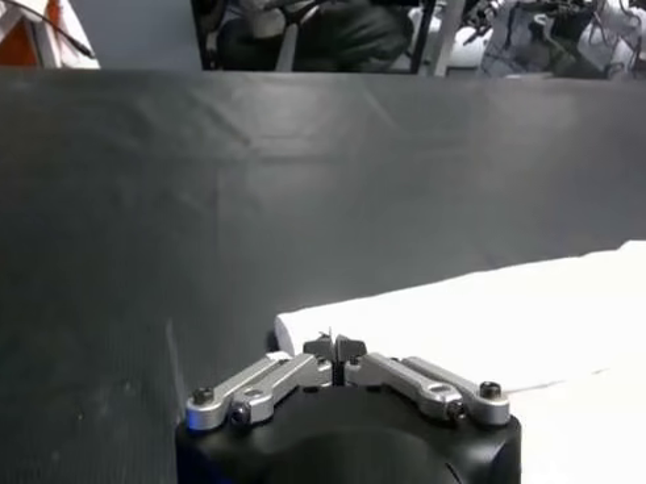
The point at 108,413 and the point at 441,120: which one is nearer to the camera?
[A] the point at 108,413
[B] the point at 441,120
A
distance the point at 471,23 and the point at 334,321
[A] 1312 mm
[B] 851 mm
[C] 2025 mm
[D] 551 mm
C
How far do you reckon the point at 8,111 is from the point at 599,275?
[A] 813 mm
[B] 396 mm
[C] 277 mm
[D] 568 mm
D
